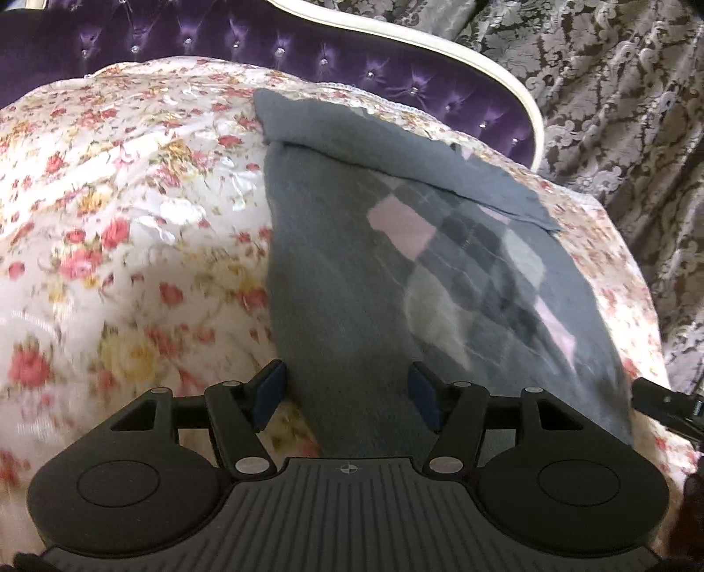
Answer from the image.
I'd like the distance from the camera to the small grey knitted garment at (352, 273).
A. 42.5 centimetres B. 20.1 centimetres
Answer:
B
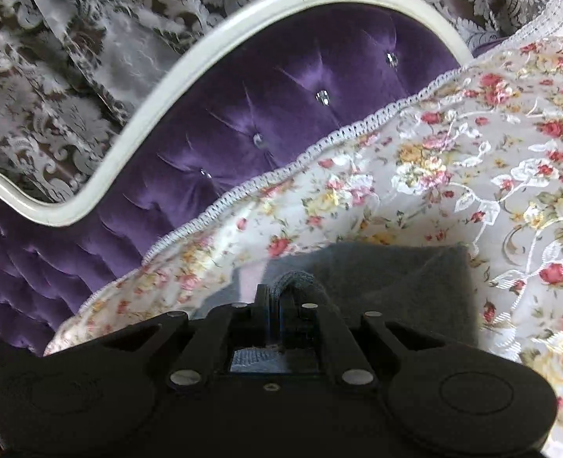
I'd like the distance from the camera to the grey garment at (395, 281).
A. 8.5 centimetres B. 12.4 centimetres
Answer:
B
